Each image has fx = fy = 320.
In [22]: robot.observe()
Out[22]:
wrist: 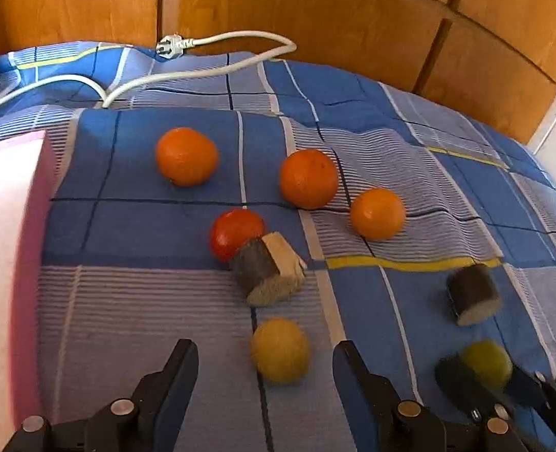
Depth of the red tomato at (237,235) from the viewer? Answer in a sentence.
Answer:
I'd estimate 0.154 m.
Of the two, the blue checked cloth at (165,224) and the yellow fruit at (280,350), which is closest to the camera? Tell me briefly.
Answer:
Going with the yellow fruit.
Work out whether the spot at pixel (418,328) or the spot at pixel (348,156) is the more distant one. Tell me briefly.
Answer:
the spot at pixel (348,156)
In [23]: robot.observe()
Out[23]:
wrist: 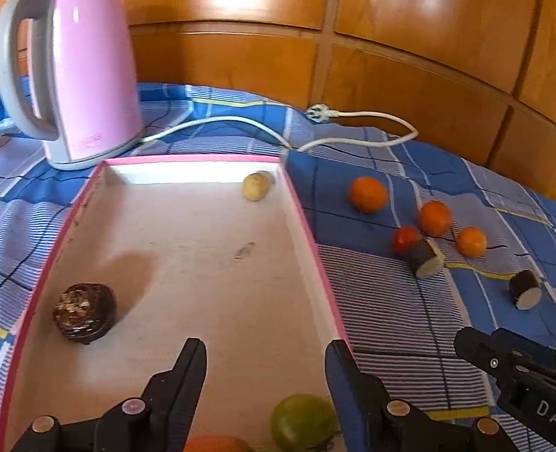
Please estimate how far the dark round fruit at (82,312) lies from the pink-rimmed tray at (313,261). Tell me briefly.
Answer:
approx 0.154 m
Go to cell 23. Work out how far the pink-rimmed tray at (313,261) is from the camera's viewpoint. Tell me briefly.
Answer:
Somewhere near 0.215 m.
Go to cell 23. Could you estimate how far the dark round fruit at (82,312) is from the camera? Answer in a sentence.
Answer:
Its depth is about 0.154 m.
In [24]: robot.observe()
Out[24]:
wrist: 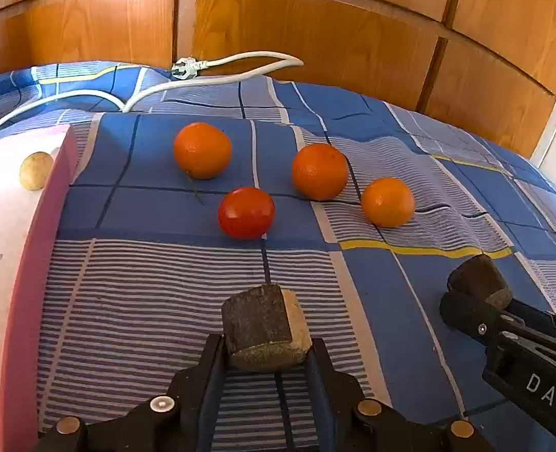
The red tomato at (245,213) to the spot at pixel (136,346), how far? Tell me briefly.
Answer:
Roughly 0.083 m in a straight line.
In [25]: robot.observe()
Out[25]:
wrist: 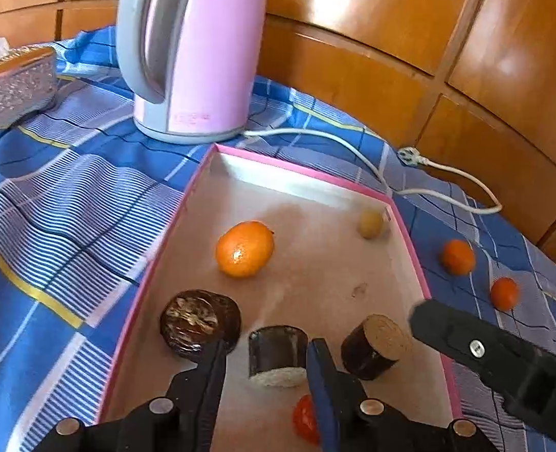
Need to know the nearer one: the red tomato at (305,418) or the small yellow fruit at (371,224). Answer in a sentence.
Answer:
The red tomato is in front.
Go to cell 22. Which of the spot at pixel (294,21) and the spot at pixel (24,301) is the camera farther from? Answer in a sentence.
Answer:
The spot at pixel (294,21) is the more distant one.
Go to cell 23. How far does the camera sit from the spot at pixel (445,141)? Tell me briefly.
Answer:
About 0.534 m.
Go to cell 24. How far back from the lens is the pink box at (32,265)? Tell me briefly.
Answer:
About 0.101 m.
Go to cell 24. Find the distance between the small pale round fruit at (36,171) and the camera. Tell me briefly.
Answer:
Depth: 0.157 m.
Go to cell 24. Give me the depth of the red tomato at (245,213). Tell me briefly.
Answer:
Maybe 0.160 m.
